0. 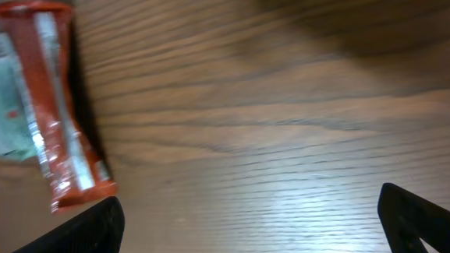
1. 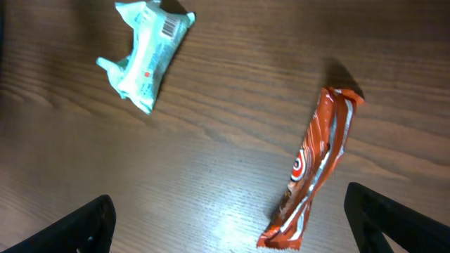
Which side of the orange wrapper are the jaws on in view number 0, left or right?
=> right
